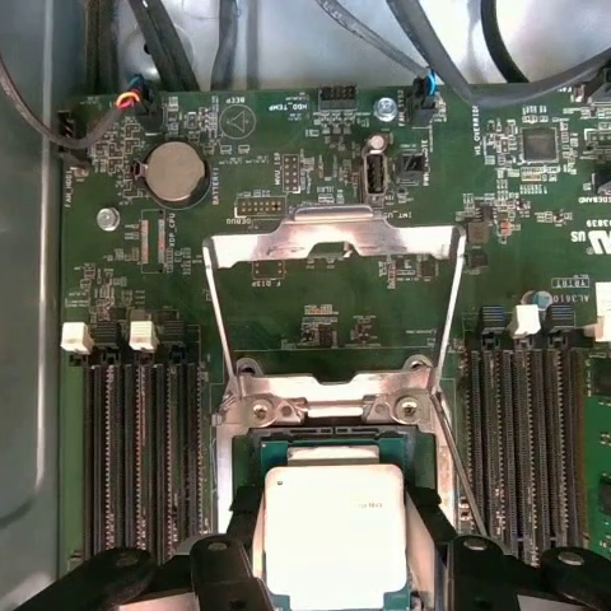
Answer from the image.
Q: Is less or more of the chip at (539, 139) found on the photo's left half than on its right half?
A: less
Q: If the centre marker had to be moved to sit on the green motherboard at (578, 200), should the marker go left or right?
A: right
